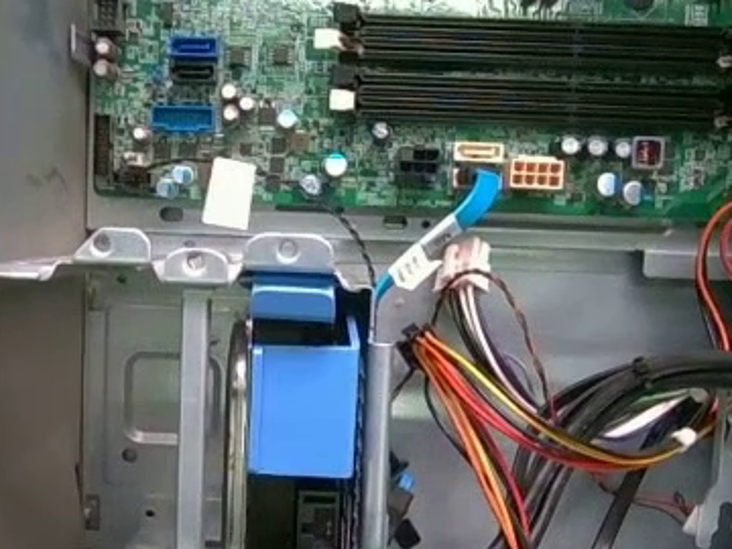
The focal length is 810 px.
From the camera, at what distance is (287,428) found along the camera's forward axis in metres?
0.160

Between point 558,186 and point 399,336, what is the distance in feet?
0.270

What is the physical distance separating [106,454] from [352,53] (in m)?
0.182

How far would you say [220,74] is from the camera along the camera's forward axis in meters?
0.296

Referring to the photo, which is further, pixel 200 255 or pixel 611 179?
pixel 611 179

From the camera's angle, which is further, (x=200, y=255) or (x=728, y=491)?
(x=728, y=491)

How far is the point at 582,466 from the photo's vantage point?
0.249m

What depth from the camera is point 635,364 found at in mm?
266

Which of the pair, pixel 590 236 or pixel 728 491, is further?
pixel 590 236

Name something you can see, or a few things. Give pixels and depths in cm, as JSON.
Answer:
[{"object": "circuit board", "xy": [444, 43], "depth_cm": 29.7}, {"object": "disk", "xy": [306, 403], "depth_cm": 16.0}]

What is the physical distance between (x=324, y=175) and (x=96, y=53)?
9.4 centimetres

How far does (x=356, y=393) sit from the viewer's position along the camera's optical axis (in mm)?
163

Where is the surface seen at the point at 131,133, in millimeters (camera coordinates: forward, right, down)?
(292, -87, -52)

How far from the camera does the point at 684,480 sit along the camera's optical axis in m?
0.329

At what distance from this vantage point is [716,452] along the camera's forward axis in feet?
0.882

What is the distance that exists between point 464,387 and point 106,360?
14.5cm

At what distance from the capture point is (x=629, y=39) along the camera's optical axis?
0.987 feet

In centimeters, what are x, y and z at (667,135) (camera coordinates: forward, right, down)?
(30.8, 11.0, -5.1)
